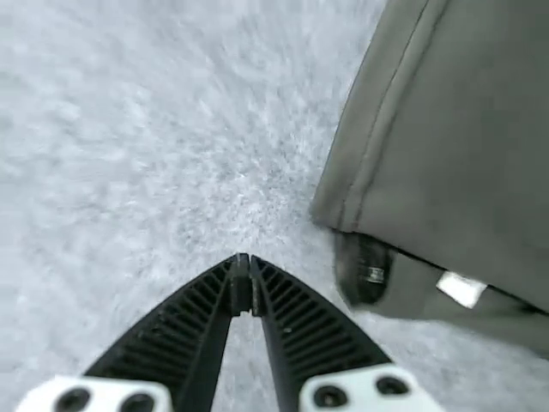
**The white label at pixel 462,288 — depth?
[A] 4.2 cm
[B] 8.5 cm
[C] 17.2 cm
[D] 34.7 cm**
[C] 17.2 cm

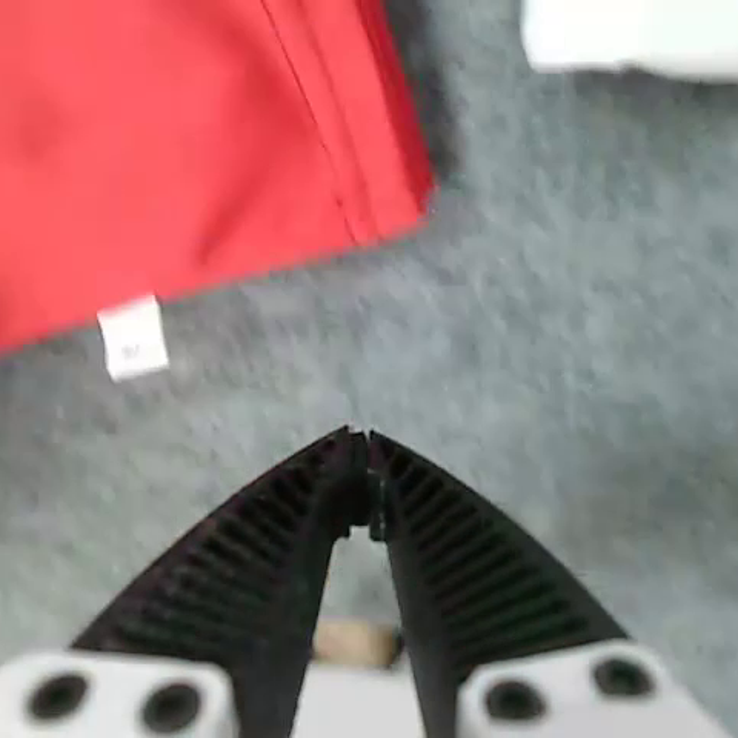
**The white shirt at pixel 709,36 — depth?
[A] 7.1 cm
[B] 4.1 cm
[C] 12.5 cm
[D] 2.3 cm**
[C] 12.5 cm

